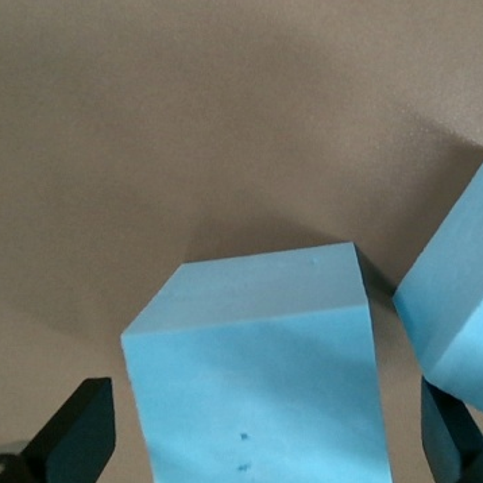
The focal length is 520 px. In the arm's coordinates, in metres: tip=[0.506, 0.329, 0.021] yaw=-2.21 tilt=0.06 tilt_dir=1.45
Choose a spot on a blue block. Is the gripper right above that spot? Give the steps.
Blue block: pixel (259, 387)
Where the gripper would land: (267, 385)
Offset right in the picture ≈ 0.002 m
Offset up in the picture ≈ 0.019 m
Picture right, in the arm's axes = (cos(yaw), sin(yaw)) = (cos(-2.21), sin(-2.21)) = (-0.597, -0.803)
Picture up, in the arm's axes = (-sin(yaw), cos(yaw)) = (0.803, -0.597)
Move = offset right × picture right + offset up × picture up = 0.002 × (-0.597, -0.803) + 0.019 × (0.803, -0.597) = (0.014, -0.013) m
Target = tip + move = (0.506, 0.329) + (0.014, -0.013) = (0.520, 0.316) m
Distance to move = √(0.014² + (-0.013)²) = 0.019 m
Lined up (within 0.02 m)? 0.019 < 0.02, so yes
